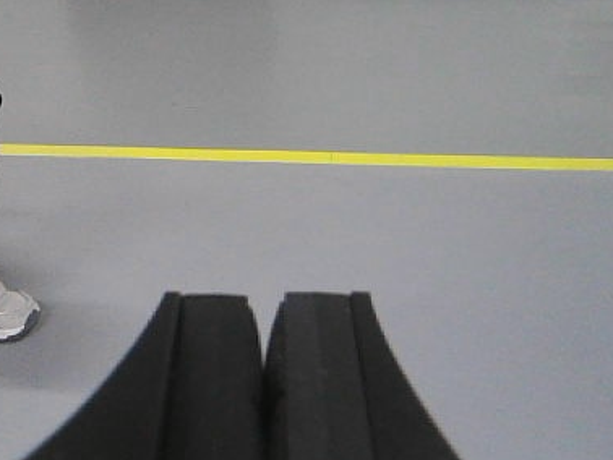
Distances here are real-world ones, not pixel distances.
I'm wondering how far point (39, 60) is from point (355, 23). Tell me briefly. Roughly 101 cm.
What's the depth of point (365, 285) in this frame? Answer in a sentence. The depth is 151 cm.
What is the depth value of point (39, 60)? Answer in a sentence. That's 242 cm.
Distance of point (355, 23) from the lens? Answer in a sentence. The depth is 257 cm.
What depth does the camera see point (292, 319) at? Answer in a sentence. It's roughly 12 cm from the lens.
Let me know the depth of point (295, 402). Tell me briefly. 10 cm from the camera.
Camera distance of point (553, 185)? Tell me briefly. Roughly 177 cm.
